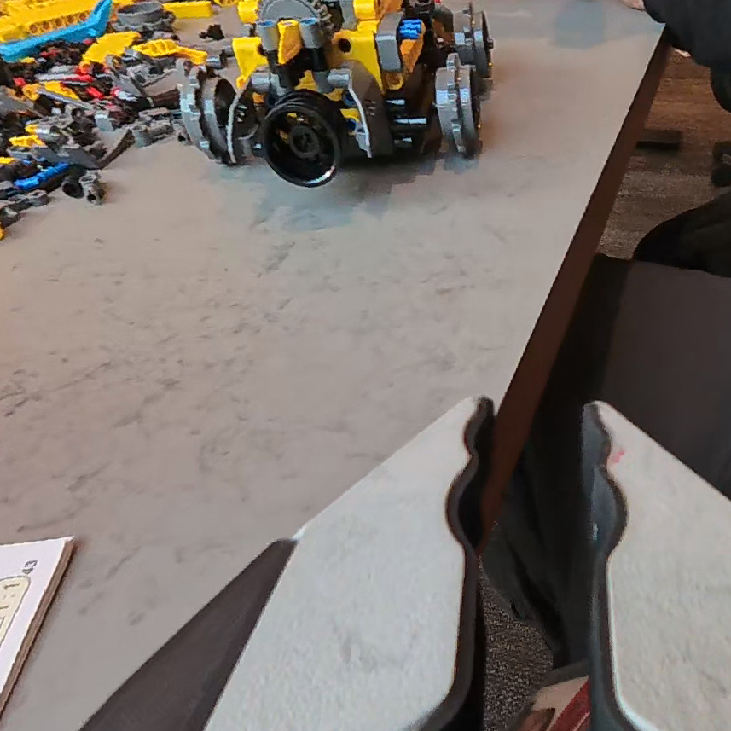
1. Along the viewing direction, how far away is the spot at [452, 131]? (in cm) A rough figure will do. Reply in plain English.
32 cm, roughly.
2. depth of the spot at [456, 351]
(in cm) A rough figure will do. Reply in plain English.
23 cm, roughly.
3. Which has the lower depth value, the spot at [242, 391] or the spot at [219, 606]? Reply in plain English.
I'd say the spot at [219, 606].
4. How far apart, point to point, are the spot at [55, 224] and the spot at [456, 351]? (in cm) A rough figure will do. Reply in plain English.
That's roughly 20 cm.
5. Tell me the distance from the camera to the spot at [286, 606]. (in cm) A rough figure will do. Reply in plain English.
Estimated at 9 cm.
